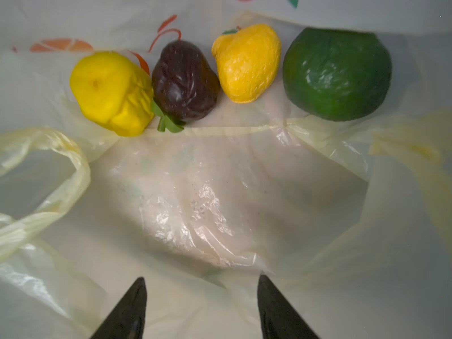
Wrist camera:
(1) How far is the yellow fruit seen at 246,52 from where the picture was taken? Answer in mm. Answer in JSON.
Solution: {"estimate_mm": 145}
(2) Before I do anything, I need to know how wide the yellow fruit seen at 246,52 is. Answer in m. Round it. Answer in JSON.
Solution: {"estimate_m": 0.05}
